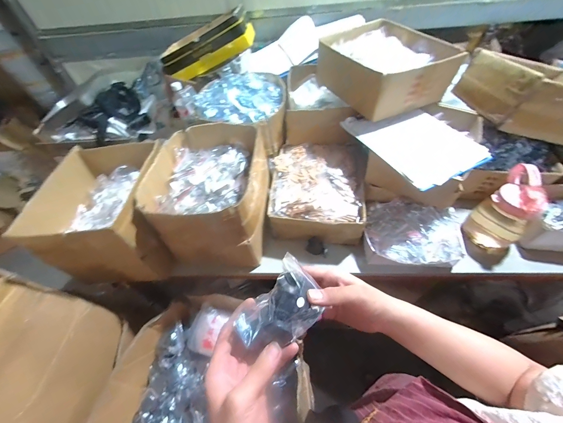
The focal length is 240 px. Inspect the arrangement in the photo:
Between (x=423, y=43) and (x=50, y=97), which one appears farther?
(x=50, y=97)

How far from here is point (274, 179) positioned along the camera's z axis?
71.0 centimetres

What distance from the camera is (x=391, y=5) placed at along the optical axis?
3.245ft

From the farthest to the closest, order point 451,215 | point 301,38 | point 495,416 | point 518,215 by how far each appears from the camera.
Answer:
point 301,38, point 451,215, point 518,215, point 495,416

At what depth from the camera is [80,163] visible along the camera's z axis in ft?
2.241

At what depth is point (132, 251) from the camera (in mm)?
540

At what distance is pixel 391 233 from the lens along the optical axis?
24.07 inches

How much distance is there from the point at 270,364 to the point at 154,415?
0.595m

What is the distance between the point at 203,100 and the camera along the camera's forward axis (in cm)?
76.7

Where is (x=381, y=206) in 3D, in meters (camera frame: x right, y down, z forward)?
(0.276, -0.014, 0.662)

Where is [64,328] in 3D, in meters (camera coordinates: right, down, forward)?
(-0.472, 0.253, 0.521)

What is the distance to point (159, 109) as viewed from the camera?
121.0 cm

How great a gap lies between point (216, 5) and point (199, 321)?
123.6 cm

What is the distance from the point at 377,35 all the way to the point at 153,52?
1.054 meters

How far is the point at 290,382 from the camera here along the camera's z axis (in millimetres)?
588

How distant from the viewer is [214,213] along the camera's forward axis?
49.1 centimetres

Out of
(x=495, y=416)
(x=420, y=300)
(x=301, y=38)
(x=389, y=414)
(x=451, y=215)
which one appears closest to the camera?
(x=495, y=416)

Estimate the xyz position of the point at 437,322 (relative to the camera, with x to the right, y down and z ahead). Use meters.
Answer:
(0.224, 0.160, 0.344)

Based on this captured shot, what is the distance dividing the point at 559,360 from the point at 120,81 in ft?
6.344

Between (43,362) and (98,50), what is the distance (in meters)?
1.326

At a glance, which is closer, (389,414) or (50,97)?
(389,414)

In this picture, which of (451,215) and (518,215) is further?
(451,215)

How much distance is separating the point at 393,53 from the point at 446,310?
3.836 feet
